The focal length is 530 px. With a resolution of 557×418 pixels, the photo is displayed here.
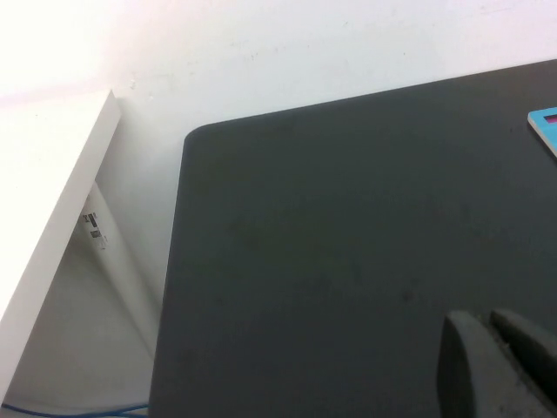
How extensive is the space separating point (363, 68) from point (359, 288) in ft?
1.009

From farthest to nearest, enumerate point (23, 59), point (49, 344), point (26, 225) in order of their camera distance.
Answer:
1. point (49, 344)
2. point (23, 59)
3. point (26, 225)

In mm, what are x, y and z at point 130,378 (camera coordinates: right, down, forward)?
(-254, 279, 901)

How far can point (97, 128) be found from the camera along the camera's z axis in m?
0.558

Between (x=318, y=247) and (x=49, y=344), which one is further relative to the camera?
(x=49, y=344)

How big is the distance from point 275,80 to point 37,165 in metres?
0.275

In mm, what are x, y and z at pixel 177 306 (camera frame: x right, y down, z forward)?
(-85, 77, 438)

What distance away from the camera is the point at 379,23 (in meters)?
0.593

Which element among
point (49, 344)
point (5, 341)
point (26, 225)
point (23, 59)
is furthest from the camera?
point (49, 344)

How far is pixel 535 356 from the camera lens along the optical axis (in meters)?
0.093

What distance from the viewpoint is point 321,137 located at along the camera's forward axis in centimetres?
59.6

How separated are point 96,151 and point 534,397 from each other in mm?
527

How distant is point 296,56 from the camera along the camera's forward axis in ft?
1.988

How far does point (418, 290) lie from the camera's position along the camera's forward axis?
41.1cm

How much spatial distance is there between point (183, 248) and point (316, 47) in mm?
279

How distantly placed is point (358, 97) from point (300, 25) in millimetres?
116

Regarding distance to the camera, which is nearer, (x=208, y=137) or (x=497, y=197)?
(x=497, y=197)

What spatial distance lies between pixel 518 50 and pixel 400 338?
0.423 meters

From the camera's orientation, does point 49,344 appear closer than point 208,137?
No

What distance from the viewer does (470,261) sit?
16.66 inches

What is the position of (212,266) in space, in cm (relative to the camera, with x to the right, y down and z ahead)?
(-6.0, 4.6, 46.7)

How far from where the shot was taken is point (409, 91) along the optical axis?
0.642 m

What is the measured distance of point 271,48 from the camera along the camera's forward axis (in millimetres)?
597
